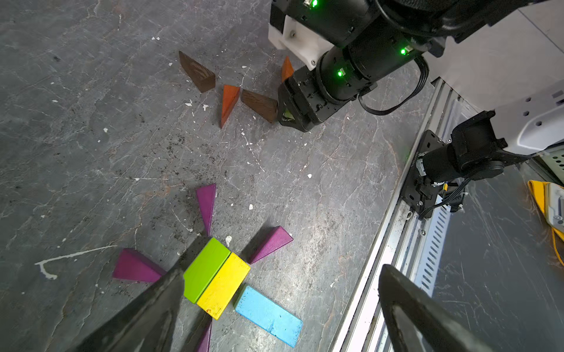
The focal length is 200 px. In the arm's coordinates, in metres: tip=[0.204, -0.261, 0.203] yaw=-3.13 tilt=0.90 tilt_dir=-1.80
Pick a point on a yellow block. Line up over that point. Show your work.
Yellow block: pixel (214, 299)
Where the gripper would land: (243, 265)
Gap right in the image ≈ -0.030 m
Gap up in the image ≈ -0.032 m
Image right, in the arm's axes = (cos(yaw), sin(yaw)) = (cos(-3.13), sin(-3.13)) = (-1.000, -0.012)
Image up, in the arm's axes = (-sin(yaw), cos(yaw)) = (0.012, -1.000)
Move = gap right × image right + gap up × image up = -0.030 × (-1.000, -0.012) + (-0.032) × (0.012, -1.000) = (0.030, 0.032) m
New position = tip + move = (0.204, -0.261) + (0.030, 0.032) = (0.234, -0.229) m
Length of the move = √(0.030² + 0.032²) = 0.044 m
Lined up already (within 0.02 m)? 0.044 ≥ 0.02, so no
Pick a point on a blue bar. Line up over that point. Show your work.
Blue bar: pixel (255, 307)
Where the gripper would land: (243, 265)
Gap right in the image ≈ 0.018 m
Gap up in the image ≈ -0.044 m
Image right, in the arm's axes = (cos(yaw), sin(yaw)) = (cos(-3.13), sin(-3.13)) = (-1.000, -0.012)
Image up, in the arm's axes = (-sin(yaw), cos(yaw)) = (0.012, -1.000)
Move = gap right × image right + gap up × image up = 0.018 × (-1.000, -0.012) + (-0.044) × (0.012, -1.000) = (-0.019, 0.044) m
New position = tip + move = (0.204, -0.261) + (-0.019, 0.044) = (0.185, -0.217) m
Length of the move = √((-0.019)² + 0.044²) = 0.048 m
Lined up already (within 0.02 m)? 0.048 ≥ 0.02, so no
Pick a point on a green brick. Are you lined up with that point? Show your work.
Green brick: pixel (210, 259)
Where the gripper would land: (243, 265)
Gap right in the image ≈ -0.039 m
Gap up in the image ≈ 0.006 m
Image right, in the arm's axes = (cos(yaw), sin(yaw)) = (cos(-3.13), sin(-3.13)) = (-1.000, -0.012)
Image up, in the arm's axes = (-sin(yaw), cos(yaw)) = (0.012, -1.000)
Move = gap right × image right + gap up × image up = -0.039 × (-1.000, -0.012) + 0.006 × (0.012, -1.000) = (0.039, -0.006) m
New position = tip + move = (0.204, -0.261) + (0.039, -0.006) = (0.243, -0.267) m
Length of the move = √(0.039² + (-0.006)²) = 0.039 m
Lined up (within 0.02 m)? 0.039 ≥ 0.02, so no
